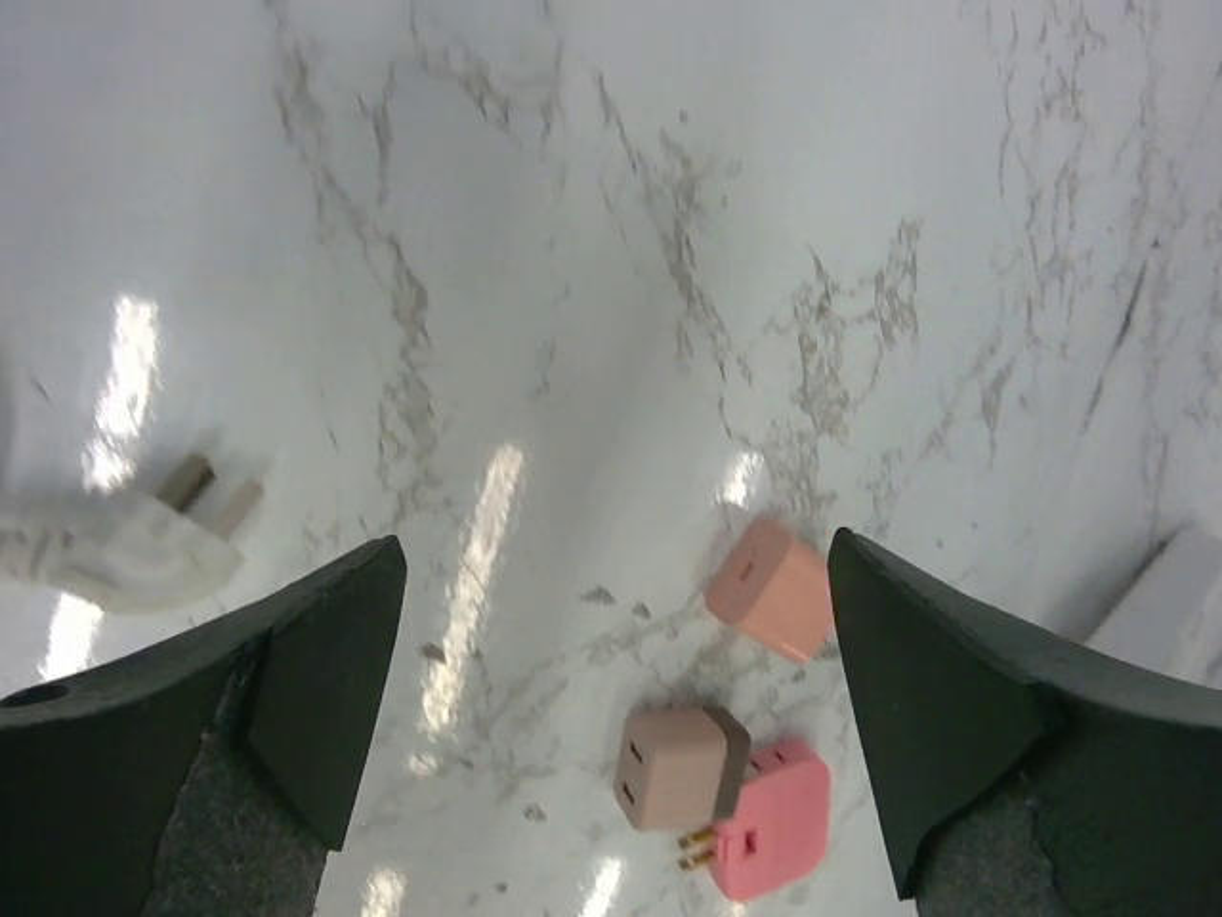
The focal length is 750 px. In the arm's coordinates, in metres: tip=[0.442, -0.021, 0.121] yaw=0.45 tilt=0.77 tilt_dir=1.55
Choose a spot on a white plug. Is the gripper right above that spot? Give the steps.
White plug: pixel (115, 545)
Spot straight below the gripper: (483, 456)
Offset right in the picture ≈ -0.099 m
Offset up in the picture ≈ -0.008 m
Picture right, in the arm's axes = (cos(yaw), sin(yaw)) = (cos(0.45), sin(0.45)) = (0.900, 0.435)
Picture up, in the arm's axes = (-sin(yaw), cos(yaw)) = (-0.435, 0.900)
Move = offset right × picture right + offset up × picture up = -0.099 × (0.900, 0.435) + (-0.008) × (-0.435, 0.900) = (-0.086, -0.050) m
Target = tip + move = (0.442, -0.021) + (-0.086, -0.050) = (0.356, -0.071) m
Length of the move = √((-0.086)² + (-0.050)²) = 0.099 m
Lined up (within 0.02 m)? 0.099 ≥ 0.02, so no
